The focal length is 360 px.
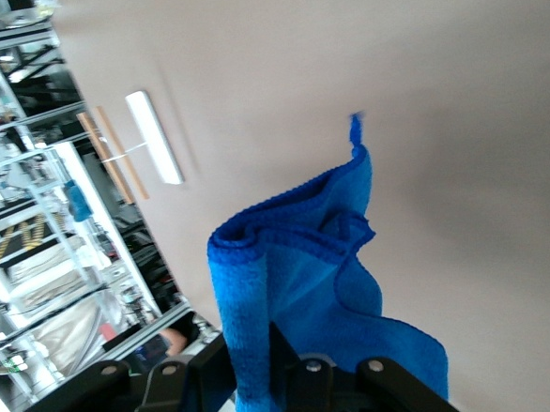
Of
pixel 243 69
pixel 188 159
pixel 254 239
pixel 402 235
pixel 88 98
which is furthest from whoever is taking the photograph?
pixel 88 98

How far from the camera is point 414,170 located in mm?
383

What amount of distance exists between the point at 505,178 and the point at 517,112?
0.197 ft

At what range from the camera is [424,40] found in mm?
314

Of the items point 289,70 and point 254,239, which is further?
point 289,70

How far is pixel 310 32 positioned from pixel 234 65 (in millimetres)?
171

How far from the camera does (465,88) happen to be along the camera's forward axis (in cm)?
30.7

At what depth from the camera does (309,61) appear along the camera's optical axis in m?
0.426

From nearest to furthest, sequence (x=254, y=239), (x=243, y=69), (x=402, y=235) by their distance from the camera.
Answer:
(x=254, y=239)
(x=402, y=235)
(x=243, y=69)

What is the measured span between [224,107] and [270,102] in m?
0.129

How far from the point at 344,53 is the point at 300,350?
33.3 centimetres

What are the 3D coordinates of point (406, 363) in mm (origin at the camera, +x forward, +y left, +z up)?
(148, -54, -65)

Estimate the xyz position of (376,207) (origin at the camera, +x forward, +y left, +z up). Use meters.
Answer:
(0.449, -0.126, -0.002)

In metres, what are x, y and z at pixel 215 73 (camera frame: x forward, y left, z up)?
(0.594, 0.098, 0.217)

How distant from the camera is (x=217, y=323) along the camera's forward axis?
1364 mm

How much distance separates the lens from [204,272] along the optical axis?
1.162 metres

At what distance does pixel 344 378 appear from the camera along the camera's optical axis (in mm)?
108

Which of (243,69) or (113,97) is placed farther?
(113,97)

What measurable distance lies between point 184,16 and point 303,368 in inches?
24.22

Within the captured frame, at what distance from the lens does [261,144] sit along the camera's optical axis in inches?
22.94

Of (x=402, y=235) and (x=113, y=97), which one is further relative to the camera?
(x=113, y=97)

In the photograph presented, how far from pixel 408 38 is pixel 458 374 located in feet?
1.367

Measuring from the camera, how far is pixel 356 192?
0.156 meters
